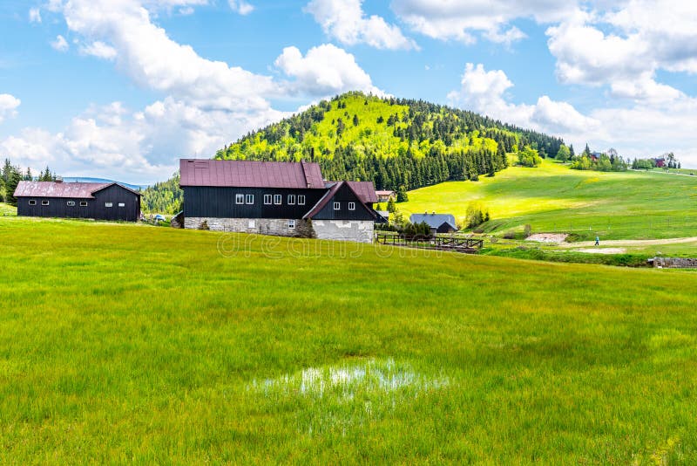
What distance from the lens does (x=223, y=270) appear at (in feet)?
75.9

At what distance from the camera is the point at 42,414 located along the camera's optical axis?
21.1 feet

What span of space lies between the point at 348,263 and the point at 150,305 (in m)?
16.6

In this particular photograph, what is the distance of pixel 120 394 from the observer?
23.4 feet

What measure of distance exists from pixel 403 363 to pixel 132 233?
4682 centimetres

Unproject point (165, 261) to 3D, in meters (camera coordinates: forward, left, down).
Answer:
(25.86, 10.23, 1.59)

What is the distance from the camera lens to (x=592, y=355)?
33.2ft

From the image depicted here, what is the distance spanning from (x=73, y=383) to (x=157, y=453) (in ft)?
10.0

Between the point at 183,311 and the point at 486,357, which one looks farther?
the point at 183,311

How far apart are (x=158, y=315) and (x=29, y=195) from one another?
84.2 metres

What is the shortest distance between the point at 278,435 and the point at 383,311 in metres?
8.56

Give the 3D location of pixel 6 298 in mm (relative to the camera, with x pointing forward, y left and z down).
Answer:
(14328, 10620, 2016)

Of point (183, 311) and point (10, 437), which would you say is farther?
point (183, 311)

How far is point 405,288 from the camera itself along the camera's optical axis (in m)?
19.6

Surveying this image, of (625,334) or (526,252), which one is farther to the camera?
(526,252)

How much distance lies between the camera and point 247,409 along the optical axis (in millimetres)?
6730

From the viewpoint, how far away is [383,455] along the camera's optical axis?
5.52m

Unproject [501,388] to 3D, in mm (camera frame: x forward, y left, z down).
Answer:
(7793, -2583, 2627)

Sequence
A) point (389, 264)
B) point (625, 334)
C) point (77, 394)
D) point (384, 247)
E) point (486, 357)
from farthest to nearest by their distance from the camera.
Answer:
1. point (384, 247)
2. point (389, 264)
3. point (625, 334)
4. point (486, 357)
5. point (77, 394)

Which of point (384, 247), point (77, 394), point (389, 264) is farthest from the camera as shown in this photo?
point (384, 247)

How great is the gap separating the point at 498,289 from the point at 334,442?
16.1 meters

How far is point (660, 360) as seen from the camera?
9.74 m

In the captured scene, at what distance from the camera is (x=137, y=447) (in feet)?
18.0
